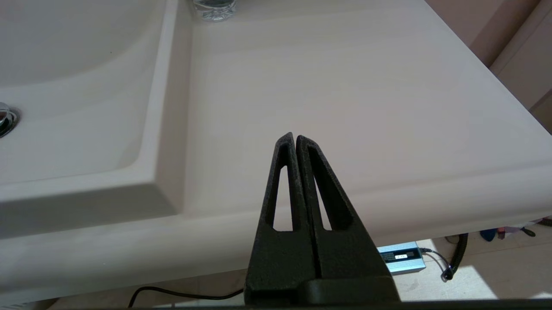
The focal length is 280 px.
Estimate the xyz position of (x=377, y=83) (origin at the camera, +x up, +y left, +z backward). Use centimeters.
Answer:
(9.3, -12.6, -35.1)

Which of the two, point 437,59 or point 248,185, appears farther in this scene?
point 437,59

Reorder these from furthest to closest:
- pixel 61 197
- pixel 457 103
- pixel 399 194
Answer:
pixel 457 103 → pixel 399 194 → pixel 61 197

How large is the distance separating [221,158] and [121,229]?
108 mm

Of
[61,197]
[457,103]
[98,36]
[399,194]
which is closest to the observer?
[61,197]

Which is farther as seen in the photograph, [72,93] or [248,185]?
[72,93]

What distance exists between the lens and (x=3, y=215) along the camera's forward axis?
0.190m

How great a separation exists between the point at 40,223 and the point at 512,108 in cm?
46.4

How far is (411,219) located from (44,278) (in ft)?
0.977

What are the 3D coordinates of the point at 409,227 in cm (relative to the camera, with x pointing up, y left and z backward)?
(-6.2, -11.5, -24.0)

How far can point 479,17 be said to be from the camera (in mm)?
620

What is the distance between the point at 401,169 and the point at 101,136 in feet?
1.144

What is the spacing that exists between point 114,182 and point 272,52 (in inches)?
11.57

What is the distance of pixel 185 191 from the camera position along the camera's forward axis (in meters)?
0.254

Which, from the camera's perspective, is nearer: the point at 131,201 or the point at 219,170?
the point at 131,201

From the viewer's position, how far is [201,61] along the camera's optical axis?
390 millimetres

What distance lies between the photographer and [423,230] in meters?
0.244

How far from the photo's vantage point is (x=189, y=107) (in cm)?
33.3

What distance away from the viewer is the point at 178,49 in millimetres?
301

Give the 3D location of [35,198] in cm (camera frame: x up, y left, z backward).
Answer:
(-2.8, 15.9, -18.1)

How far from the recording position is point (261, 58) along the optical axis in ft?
1.289

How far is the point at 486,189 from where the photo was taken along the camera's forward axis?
0.796 feet

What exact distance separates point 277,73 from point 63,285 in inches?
12.32
